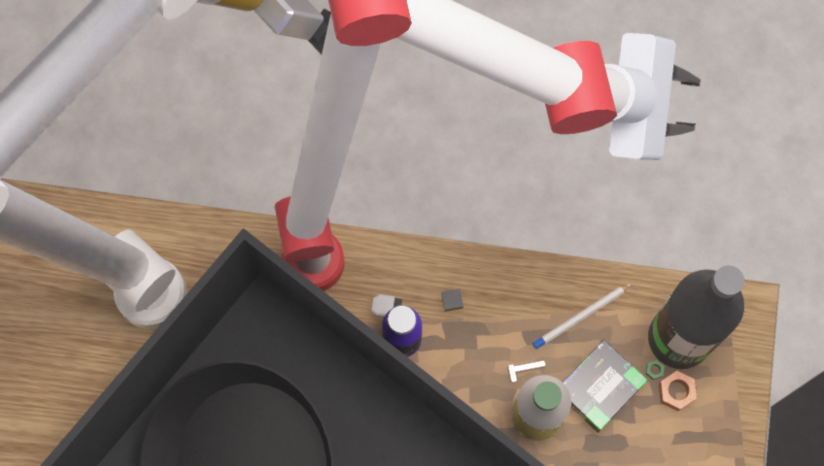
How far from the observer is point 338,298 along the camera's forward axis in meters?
1.872

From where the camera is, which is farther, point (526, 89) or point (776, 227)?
point (776, 227)

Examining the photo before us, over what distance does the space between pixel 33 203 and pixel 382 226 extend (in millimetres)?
1481

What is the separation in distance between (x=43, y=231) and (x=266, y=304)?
20.20 inches

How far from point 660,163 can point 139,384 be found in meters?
1.361

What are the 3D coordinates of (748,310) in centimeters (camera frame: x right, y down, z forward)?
(39.7, 9.1, 186.7)

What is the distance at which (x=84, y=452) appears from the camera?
1.732 m

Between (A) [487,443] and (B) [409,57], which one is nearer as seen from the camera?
(A) [487,443]

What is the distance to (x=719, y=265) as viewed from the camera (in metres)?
2.796

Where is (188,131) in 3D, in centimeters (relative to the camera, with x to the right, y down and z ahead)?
(-40.4, -18.3, 286.1)

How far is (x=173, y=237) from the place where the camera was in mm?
1892

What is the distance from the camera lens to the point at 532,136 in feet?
9.374

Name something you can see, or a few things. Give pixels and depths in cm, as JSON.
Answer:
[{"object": "box", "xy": [602, 385], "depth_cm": 181.6}]

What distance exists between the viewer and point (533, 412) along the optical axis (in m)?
1.711

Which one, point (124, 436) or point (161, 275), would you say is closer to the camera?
point (161, 275)

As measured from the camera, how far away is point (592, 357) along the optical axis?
5.984ft

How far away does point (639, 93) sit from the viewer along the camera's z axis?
136.4cm

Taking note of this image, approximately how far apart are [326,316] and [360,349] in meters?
0.065
